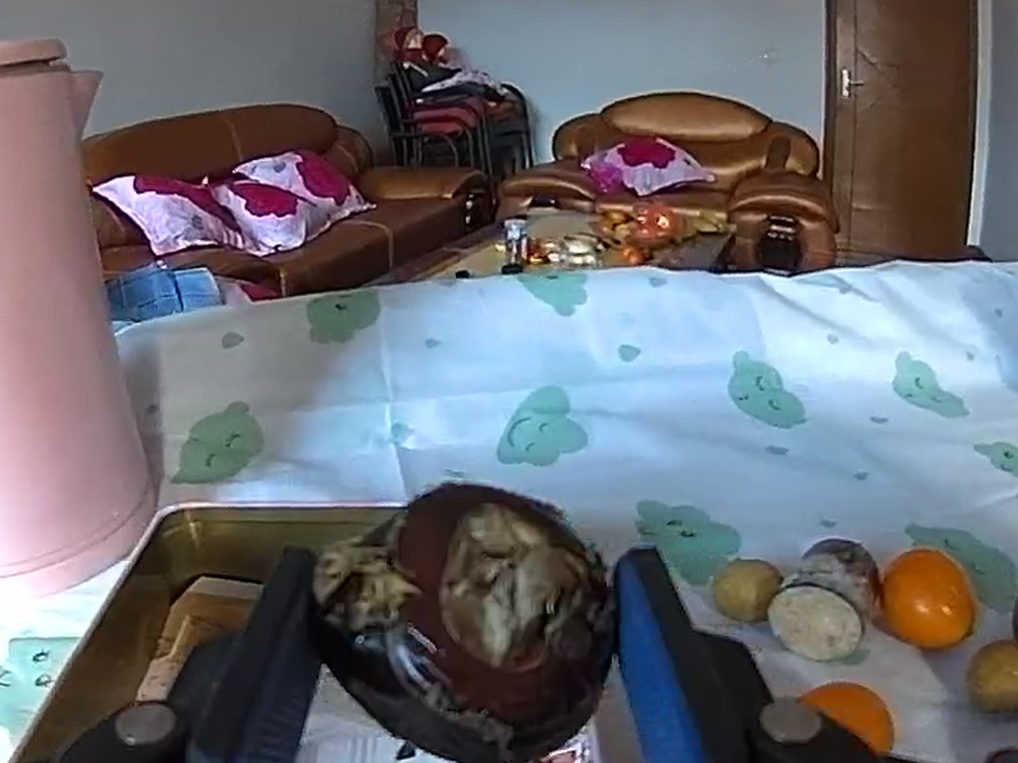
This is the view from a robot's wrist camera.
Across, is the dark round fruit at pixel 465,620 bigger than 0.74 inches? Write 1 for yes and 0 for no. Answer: 1
